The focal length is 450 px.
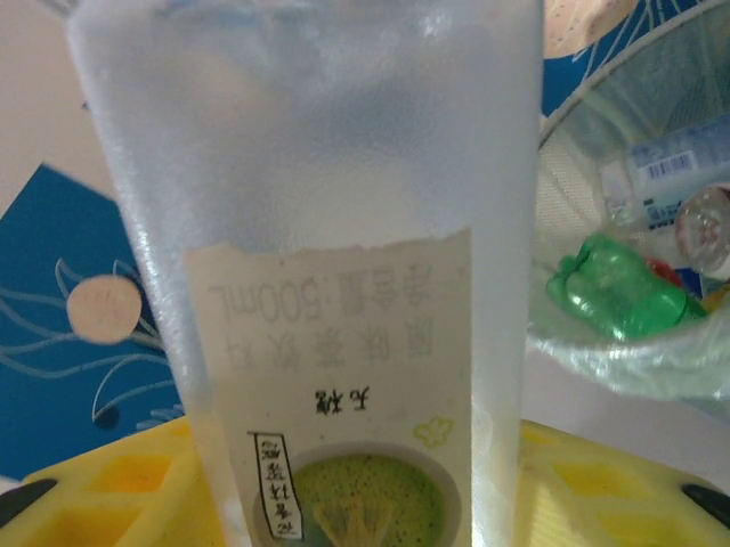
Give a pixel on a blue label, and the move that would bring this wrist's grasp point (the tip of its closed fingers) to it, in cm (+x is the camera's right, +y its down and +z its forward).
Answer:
(675,169), offset (20.8, -10.3, 20.3)

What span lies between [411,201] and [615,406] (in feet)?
1.865

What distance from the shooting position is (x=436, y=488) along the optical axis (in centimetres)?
6.6

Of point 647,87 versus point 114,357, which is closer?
point 647,87

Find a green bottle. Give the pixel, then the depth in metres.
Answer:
[616,291], 0.297 metres

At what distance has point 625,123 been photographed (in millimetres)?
380

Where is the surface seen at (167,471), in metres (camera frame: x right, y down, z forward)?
(-0.030, 0.031, 0.069)

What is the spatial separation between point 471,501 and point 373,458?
0.019m

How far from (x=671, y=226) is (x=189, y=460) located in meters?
0.354

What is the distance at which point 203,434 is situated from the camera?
0.221 feet

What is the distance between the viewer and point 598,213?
0.408m

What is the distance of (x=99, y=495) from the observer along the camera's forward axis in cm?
6.1

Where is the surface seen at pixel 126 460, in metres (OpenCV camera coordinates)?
(-0.037, 0.030, 0.070)

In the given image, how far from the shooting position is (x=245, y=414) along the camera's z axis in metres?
0.062

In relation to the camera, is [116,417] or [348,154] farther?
[116,417]

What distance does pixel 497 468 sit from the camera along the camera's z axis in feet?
0.230

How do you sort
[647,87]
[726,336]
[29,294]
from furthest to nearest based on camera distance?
[29,294] → [647,87] → [726,336]

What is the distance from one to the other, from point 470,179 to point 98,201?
0.753 metres

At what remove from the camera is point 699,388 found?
0.764ft
